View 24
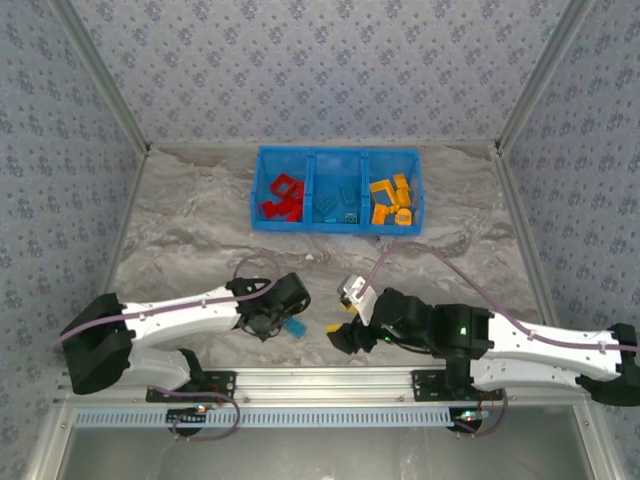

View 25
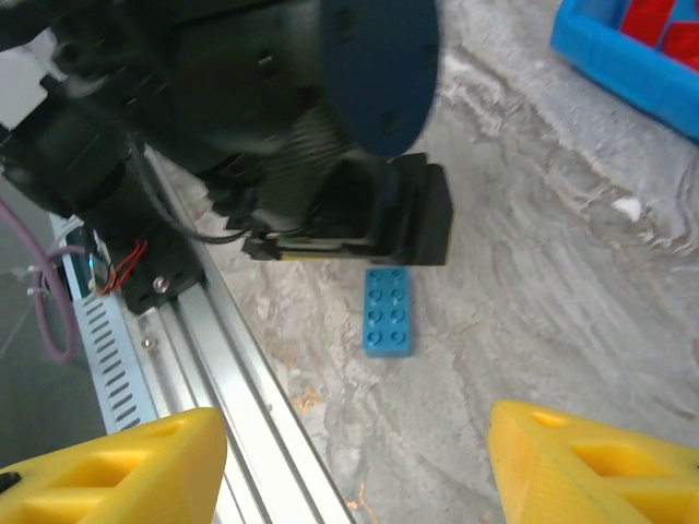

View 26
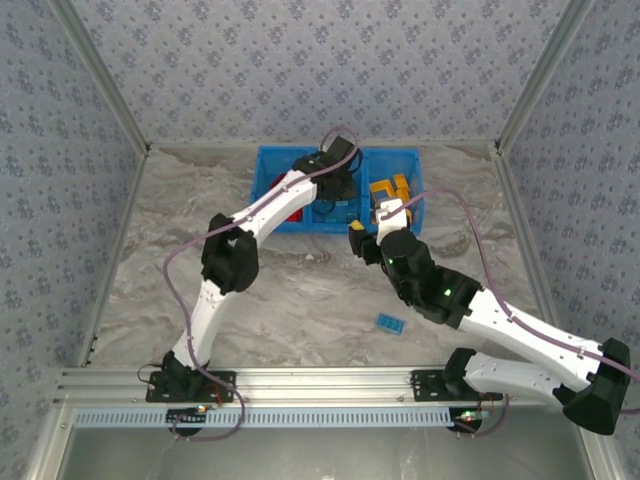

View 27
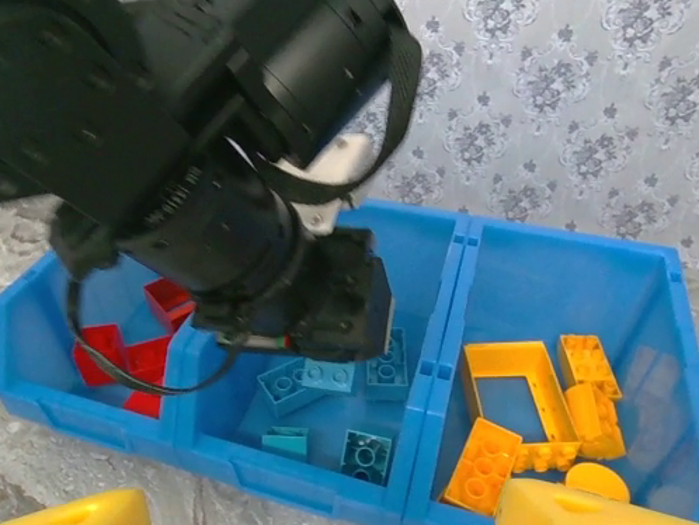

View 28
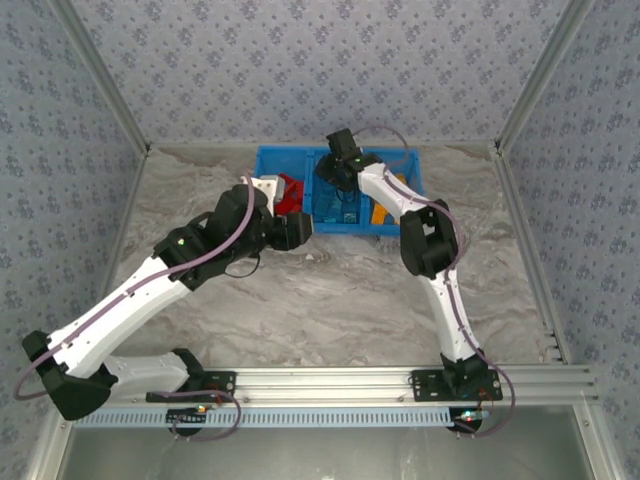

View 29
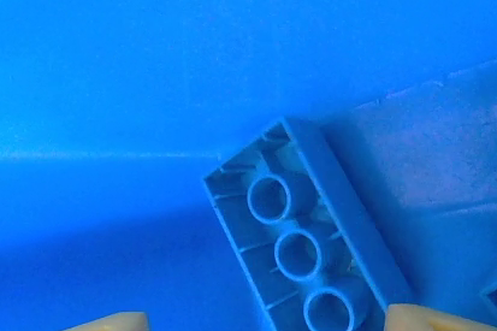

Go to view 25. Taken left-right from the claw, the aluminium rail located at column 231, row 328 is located ten centimetres left.
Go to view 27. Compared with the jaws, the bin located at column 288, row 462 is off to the left.
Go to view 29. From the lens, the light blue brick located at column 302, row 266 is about thirteen centimetres away.
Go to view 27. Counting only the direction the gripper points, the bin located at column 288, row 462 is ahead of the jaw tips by twenty centimetres.
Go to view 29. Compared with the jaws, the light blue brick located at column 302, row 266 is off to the right.
